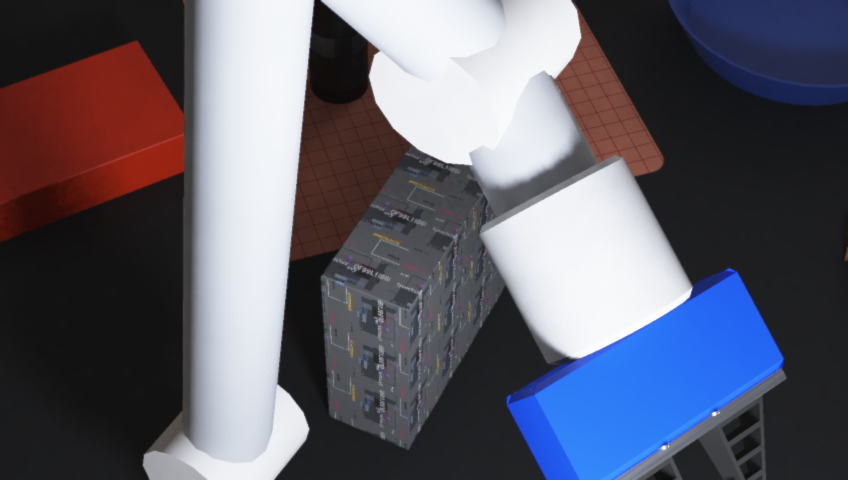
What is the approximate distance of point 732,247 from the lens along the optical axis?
1282 mm

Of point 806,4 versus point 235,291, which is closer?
point 235,291

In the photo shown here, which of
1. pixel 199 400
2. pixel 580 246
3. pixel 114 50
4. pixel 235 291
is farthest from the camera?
pixel 114 50

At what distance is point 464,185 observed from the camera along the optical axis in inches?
43.43

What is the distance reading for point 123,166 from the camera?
128.7 cm

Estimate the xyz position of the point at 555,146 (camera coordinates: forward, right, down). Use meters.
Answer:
(0.736, 0.058, -0.042)

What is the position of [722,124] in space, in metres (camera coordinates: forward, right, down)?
(1.365, 0.246, -0.095)

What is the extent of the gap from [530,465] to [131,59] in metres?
0.477

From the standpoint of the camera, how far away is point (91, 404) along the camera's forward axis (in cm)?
118.3

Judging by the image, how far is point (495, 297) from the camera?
4.059 feet

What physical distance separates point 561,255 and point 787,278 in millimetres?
583

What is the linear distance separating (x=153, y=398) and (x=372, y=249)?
0.227m

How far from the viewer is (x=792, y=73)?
4.589 feet

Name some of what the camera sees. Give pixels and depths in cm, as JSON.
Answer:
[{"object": "box", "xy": [407, 297], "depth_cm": 104.3}]

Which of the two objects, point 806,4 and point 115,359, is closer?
point 115,359

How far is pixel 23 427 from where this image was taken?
117.0cm

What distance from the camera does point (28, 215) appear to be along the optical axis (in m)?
1.272

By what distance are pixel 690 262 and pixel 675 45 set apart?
0.240 metres
